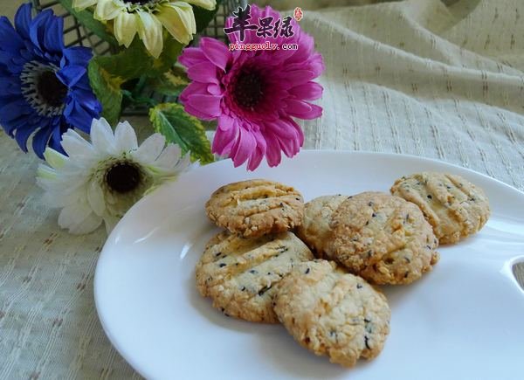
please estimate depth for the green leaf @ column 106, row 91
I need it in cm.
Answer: 49.0cm.
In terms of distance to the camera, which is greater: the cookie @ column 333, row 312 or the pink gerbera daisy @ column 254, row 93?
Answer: The pink gerbera daisy.
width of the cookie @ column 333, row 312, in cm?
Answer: 5.5cm.
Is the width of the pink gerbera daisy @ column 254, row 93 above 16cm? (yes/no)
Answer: No.
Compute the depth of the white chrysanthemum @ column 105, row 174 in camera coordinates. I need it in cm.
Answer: 48.7cm.
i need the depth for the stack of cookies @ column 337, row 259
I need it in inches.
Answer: 16.9in.
